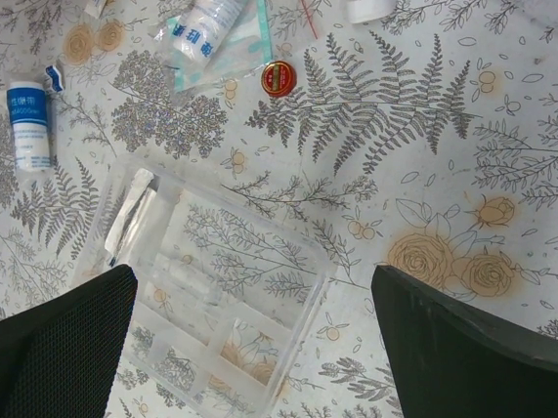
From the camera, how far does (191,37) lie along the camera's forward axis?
12.33 inches

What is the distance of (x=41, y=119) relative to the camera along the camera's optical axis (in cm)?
39.3

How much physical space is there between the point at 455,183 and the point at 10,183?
0.43 meters

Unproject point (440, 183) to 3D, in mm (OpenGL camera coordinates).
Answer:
(104, 17, -279)

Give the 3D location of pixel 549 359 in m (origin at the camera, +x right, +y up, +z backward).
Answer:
(0.044, -0.024, -0.069)

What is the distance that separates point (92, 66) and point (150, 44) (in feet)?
0.23

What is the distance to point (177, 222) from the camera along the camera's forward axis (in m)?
0.35

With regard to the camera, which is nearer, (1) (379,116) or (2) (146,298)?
(1) (379,116)

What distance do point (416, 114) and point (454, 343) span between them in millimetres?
222

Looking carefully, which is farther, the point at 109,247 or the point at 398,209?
the point at 109,247

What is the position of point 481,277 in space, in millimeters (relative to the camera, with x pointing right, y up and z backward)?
(126, -43, -268)

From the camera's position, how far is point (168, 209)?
13.97 inches

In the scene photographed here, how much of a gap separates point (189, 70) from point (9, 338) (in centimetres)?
30.7

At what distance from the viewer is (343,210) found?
0.991 ft

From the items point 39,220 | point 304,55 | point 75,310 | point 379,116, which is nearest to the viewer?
point 75,310

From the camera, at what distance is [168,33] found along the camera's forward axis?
362mm

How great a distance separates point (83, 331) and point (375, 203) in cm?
22.6

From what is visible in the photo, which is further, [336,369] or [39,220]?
[39,220]

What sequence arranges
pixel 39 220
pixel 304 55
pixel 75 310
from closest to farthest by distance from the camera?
pixel 75 310
pixel 304 55
pixel 39 220

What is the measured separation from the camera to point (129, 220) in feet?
1.19

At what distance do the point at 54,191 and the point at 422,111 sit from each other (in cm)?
34.4

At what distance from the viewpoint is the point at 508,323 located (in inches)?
3.63

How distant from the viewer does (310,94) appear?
1.031ft
